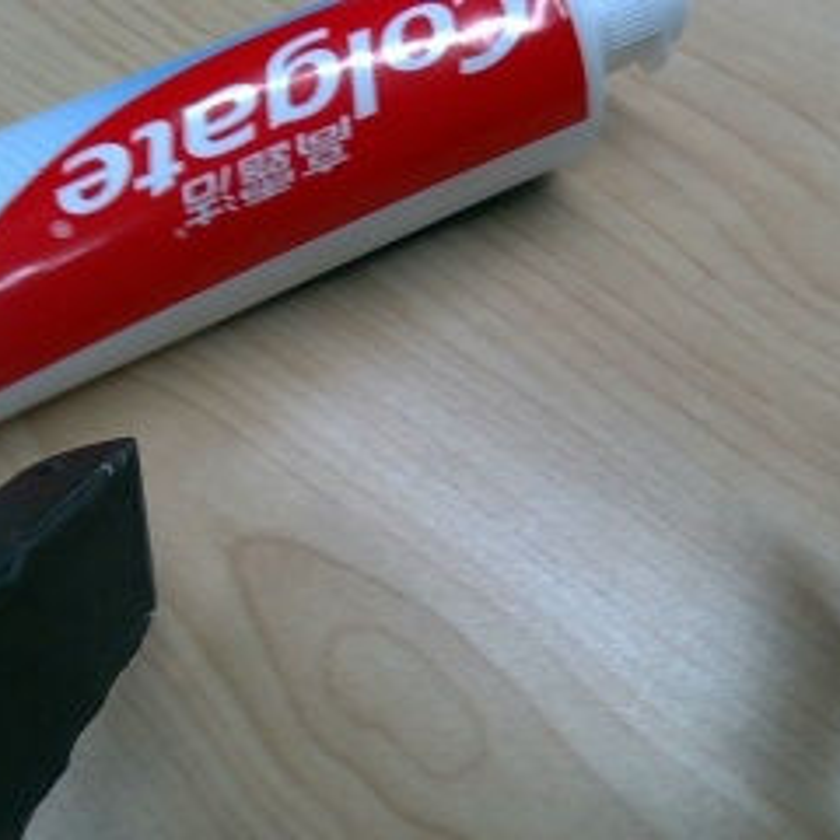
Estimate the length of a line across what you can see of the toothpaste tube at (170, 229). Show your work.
Actual span ≈ 3.5 cm
Endpoints: (106, 90), (212, 319)
Apparent span = √((212 - 106)² + (319 - 90)²) = 252 px
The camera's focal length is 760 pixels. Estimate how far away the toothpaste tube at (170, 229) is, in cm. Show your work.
Distance = focal length · actual span / apparent span = 760 · 3.5 / 252 = 10.6 cm
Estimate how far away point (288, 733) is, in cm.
10.1
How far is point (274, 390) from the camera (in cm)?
12.4
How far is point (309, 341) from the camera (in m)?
0.128
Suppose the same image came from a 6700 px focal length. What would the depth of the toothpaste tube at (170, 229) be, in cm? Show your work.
Distance = focal length · actual span / apparent span = 6700 · 3.5 / 252 = 93.1 cm
